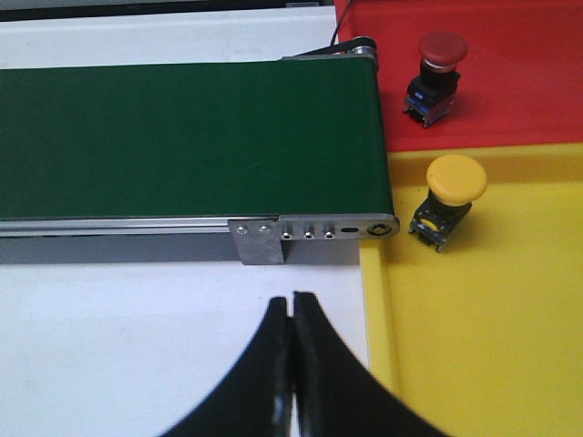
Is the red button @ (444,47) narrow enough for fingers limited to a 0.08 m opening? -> yep
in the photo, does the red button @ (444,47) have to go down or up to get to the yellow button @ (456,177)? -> down
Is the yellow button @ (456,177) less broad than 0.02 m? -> nope
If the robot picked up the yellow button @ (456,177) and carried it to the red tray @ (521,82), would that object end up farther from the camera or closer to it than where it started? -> farther
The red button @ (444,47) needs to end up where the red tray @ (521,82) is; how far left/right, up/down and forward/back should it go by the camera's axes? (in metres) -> 0.103 m to the right, then 0.005 m down, then 0.081 m forward
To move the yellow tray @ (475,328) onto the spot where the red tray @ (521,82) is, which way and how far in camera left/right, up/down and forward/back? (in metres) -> 0.096 m to the right, then 0.207 m up, then 0.123 m forward
